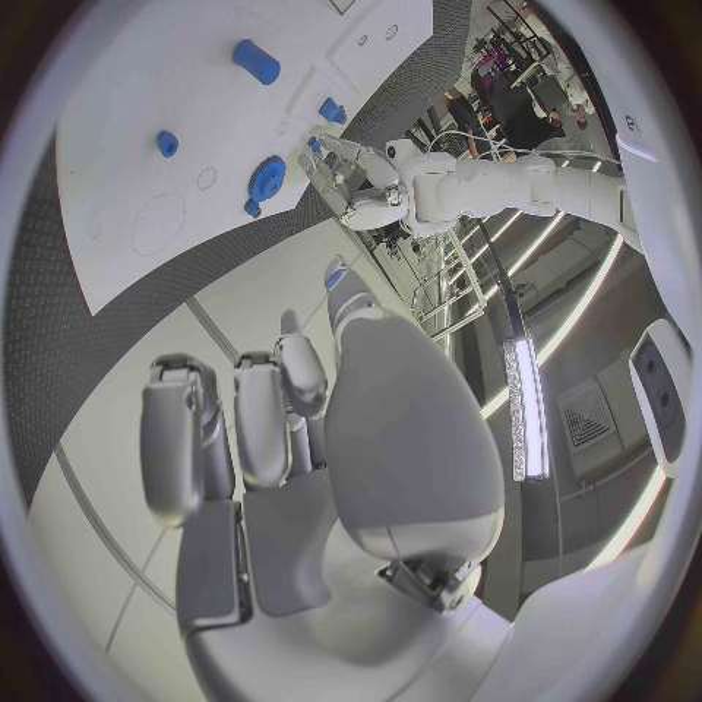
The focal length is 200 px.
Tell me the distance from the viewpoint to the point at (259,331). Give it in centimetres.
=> 108.0 centimetres
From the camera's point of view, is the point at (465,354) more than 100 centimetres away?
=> yes
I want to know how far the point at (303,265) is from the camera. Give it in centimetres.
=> 109.2 centimetres
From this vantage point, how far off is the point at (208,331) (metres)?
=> 0.923 metres
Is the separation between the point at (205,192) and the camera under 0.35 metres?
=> yes
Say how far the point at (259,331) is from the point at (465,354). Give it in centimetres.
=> 267.4 centimetres
